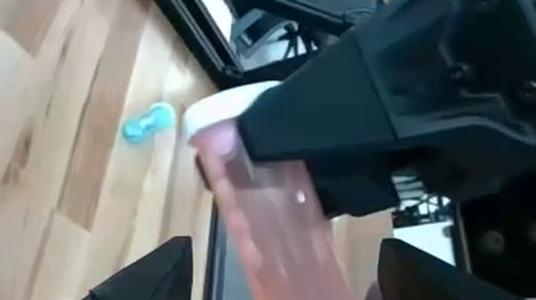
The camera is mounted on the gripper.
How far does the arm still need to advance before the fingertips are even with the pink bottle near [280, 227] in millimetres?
about 7 mm

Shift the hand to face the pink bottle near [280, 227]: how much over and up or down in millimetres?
3 mm left, 5 mm up

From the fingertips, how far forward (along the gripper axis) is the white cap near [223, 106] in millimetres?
about 17 mm

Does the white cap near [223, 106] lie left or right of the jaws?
left

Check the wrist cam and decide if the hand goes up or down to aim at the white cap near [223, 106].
up

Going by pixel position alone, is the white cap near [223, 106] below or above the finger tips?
above

